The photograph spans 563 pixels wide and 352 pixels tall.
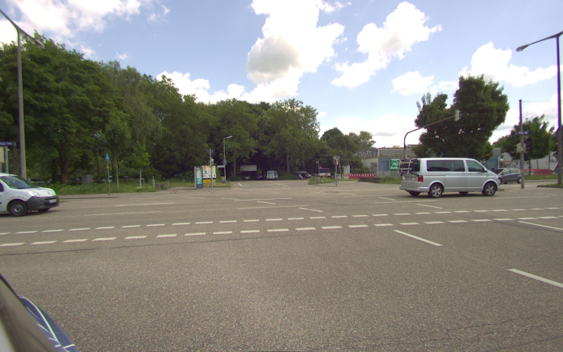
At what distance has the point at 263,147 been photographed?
62.9 m

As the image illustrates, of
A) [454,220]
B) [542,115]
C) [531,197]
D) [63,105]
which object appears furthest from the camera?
[542,115]

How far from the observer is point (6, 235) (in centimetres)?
776

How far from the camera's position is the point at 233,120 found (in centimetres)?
6338

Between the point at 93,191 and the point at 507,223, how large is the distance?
100ft

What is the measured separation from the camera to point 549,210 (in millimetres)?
9451

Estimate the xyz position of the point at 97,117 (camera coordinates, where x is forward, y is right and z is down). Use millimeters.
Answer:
(35004, -21476, -6729)

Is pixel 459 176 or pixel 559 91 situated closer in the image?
pixel 459 176

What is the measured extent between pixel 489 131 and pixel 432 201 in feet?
94.3

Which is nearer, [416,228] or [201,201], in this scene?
[416,228]

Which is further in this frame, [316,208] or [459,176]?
[459,176]

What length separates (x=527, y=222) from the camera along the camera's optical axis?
24.2 feet

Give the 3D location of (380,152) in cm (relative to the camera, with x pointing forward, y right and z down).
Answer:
(6078, 2154, -454)

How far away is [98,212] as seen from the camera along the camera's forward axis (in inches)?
472

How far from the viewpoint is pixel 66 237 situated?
7426 millimetres

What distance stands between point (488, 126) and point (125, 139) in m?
37.7

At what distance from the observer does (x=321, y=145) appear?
62.0 meters

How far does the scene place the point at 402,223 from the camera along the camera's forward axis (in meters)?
7.75

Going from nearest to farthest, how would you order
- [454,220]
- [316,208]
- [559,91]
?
[454,220] → [316,208] → [559,91]

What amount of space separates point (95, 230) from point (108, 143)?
23.1 meters

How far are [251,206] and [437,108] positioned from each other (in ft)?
107

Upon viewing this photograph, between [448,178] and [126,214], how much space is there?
47.5 feet

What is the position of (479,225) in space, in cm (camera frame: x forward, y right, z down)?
(715, 494, 119)
